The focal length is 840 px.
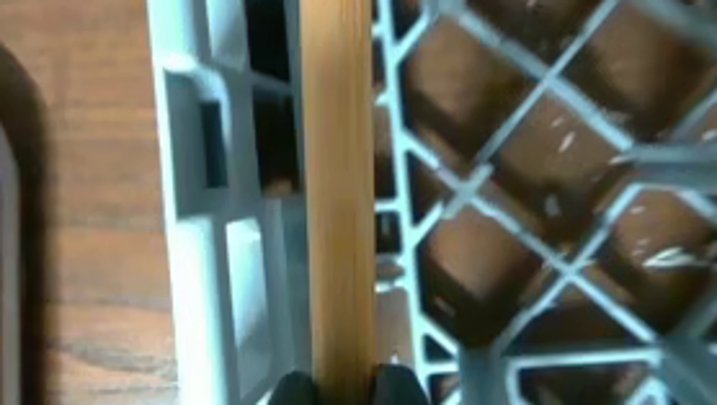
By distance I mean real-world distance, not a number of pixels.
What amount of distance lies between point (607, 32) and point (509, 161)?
47 mm

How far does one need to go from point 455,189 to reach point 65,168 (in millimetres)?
126

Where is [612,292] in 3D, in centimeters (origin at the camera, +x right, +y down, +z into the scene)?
(7.2, 2.5, 24.5)

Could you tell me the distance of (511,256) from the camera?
24.9 cm

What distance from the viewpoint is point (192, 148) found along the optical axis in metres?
0.171

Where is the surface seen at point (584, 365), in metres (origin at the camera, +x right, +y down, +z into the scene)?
(0.063, 0.045, 0.243)

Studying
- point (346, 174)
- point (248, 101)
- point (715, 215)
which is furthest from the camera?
point (715, 215)

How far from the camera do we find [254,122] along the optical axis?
0.212 metres

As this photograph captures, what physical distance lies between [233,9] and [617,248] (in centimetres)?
13.1

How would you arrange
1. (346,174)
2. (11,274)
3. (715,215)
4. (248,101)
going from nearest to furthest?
(346,174) < (248,101) < (715,215) < (11,274)

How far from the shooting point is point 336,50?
0.082 metres

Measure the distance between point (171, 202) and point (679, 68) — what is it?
0.510ft

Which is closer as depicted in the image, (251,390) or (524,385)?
(251,390)

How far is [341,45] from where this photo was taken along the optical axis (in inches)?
3.23

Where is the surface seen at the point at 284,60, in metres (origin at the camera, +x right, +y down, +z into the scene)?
(-0.021, -0.041, 0.238)

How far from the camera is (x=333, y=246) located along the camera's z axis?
0.087 meters

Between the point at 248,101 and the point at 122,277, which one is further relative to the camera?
the point at 122,277

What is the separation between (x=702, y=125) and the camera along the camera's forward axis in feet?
0.789

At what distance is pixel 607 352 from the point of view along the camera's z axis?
238 millimetres

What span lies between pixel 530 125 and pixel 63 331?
162 millimetres

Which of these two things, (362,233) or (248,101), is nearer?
(362,233)

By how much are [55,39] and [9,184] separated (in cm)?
4.9

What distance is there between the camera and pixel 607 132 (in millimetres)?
238
